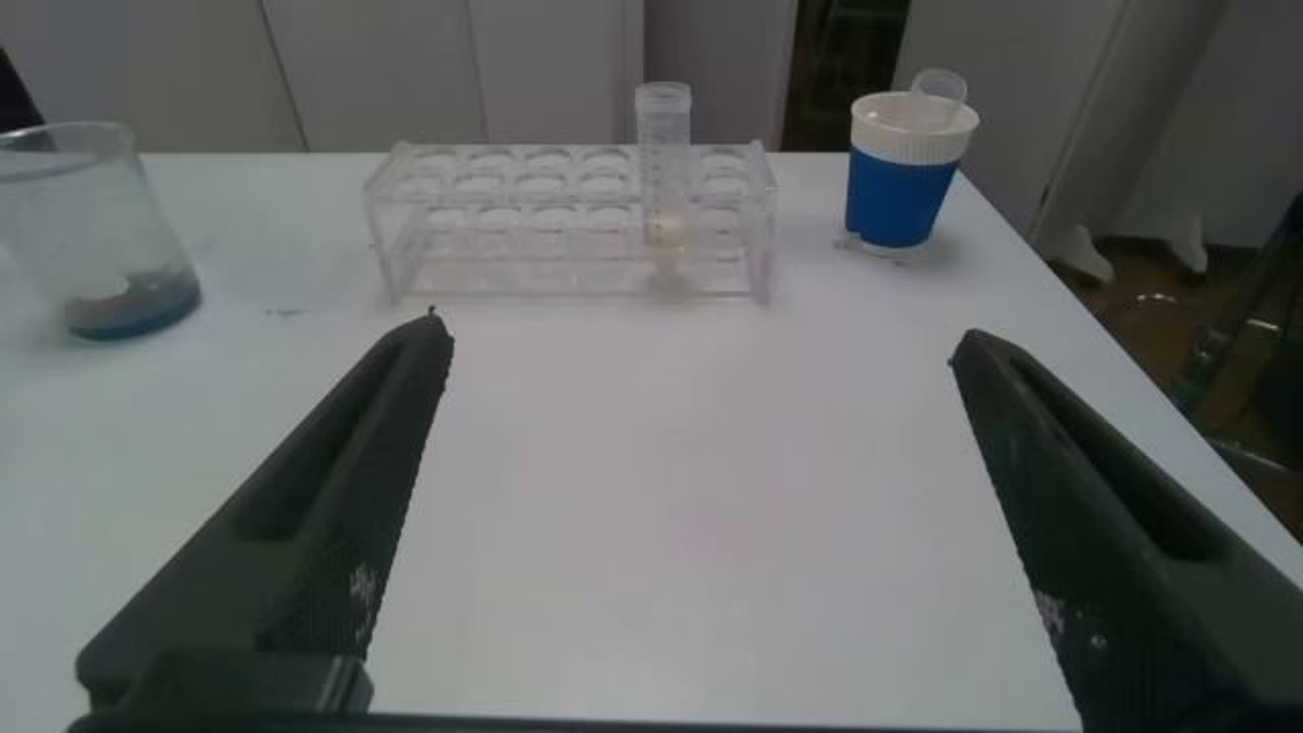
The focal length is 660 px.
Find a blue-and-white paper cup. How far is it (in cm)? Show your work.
Pixel: (902, 159)
Edges: (907, 248), (916, 96)
Span in the image = sqrt((916 - 907)**2 + (248 - 96)**2) = 152 px
Physical span ~ 10.0 cm
Depth = focal length * physical span / span in the image = 660 * 10.0 / 152 = 43.4 cm
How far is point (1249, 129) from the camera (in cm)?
161.5
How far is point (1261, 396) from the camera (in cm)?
129.4
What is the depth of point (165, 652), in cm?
6.2
